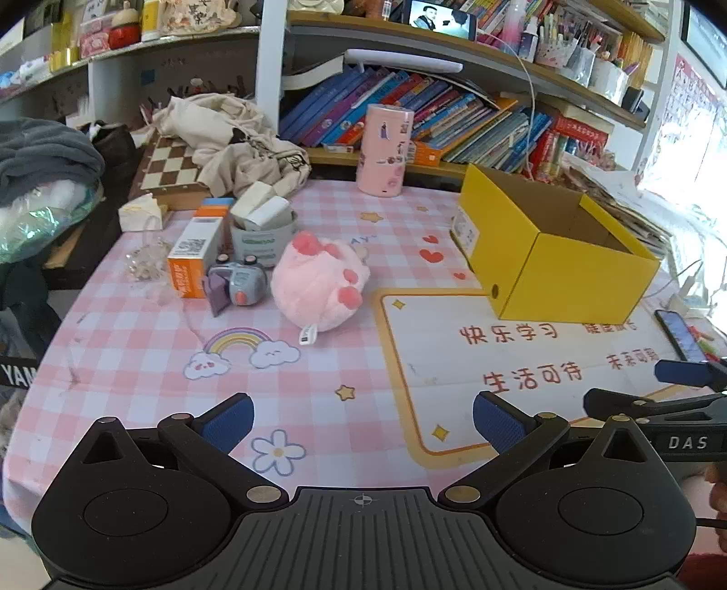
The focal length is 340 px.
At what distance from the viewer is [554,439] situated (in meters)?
0.07

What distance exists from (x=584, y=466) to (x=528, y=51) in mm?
780

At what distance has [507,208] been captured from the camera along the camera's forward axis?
35.7cm

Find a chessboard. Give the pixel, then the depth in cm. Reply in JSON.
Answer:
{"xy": [171, 168], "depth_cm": 45.3}

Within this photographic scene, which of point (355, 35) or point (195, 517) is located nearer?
point (195, 517)

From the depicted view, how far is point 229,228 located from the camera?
0.40 meters

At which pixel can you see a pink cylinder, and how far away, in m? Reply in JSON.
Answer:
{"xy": [384, 150], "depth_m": 0.534}

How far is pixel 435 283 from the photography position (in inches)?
16.28

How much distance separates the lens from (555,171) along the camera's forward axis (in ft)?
2.46

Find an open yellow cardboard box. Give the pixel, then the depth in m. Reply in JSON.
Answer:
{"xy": [559, 254], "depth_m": 0.314}

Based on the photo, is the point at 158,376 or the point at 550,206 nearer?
the point at 158,376

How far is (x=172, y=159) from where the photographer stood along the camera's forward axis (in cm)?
46.0

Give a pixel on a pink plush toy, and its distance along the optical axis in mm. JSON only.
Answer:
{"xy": [321, 282], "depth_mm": 285}

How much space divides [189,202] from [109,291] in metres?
0.21

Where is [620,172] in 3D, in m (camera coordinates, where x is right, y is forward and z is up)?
(0.713, 0.685, 0.395)

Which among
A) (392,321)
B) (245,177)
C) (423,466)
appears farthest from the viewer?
(245,177)

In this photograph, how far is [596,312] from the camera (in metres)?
0.38

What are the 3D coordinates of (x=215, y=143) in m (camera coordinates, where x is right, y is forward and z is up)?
(-0.237, 0.452, 0.271)

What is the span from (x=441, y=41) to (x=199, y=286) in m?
0.62

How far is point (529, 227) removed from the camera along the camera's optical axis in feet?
1.03

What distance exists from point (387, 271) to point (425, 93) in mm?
472
